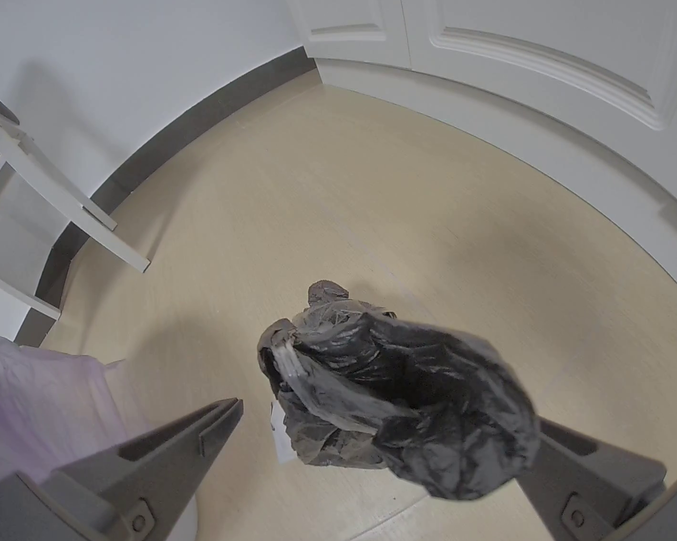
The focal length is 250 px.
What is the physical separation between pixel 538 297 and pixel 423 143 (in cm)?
28.2

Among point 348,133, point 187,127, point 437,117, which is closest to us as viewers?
point 437,117

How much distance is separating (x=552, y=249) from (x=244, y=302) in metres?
0.36

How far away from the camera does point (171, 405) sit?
0.25 metres

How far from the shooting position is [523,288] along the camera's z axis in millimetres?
202

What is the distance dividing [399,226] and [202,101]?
785 mm

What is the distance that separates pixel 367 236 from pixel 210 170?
45.0 cm

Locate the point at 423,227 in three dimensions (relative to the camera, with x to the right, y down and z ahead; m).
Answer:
(0.098, -0.050, 0.271)

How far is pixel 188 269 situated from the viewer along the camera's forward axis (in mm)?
360

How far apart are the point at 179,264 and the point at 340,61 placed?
1.799 ft

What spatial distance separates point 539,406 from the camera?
5.85 inches

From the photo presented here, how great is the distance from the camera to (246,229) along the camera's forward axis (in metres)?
0.36

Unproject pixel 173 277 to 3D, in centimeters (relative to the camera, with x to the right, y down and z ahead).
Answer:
(-27.0, 0.9, 36.4)

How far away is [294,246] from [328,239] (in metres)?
0.05

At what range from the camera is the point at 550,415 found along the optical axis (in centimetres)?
14.1

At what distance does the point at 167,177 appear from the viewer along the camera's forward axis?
608mm

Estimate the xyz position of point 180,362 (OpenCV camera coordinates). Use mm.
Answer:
(-205, 116, 276)

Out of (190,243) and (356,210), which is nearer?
(356,210)

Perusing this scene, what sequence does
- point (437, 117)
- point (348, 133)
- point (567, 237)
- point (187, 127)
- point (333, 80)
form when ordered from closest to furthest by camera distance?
point (567, 237) < point (437, 117) < point (348, 133) < point (333, 80) < point (187, 127)

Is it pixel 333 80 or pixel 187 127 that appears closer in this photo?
pixel 333 80

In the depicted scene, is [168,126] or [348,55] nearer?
[348,55]

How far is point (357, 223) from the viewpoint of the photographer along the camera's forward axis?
0.990ft

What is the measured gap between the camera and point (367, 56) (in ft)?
1.24
